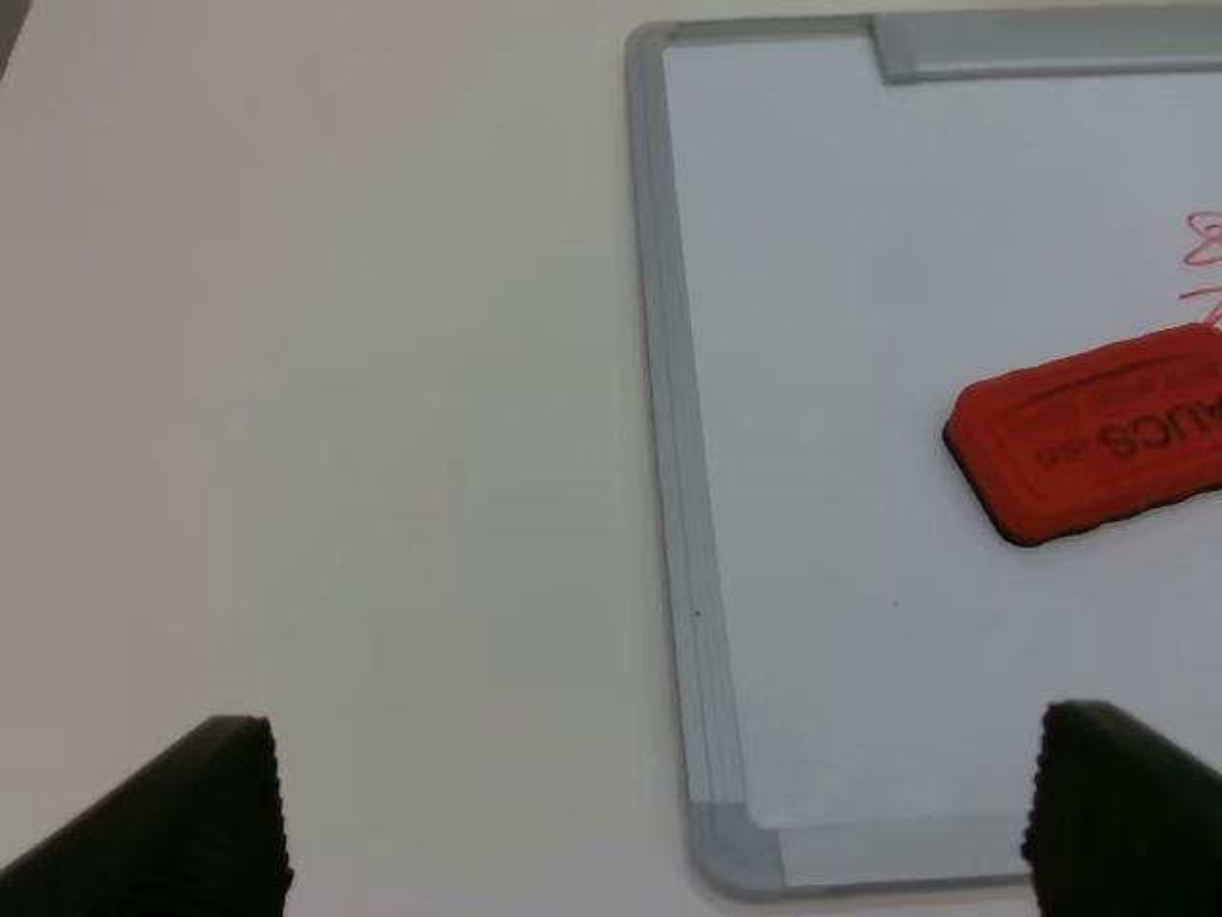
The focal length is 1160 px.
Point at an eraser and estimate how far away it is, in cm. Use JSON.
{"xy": [1075, 444], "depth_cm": 38.4}
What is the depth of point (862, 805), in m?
0.33
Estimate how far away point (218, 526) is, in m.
0.39
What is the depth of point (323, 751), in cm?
34.3
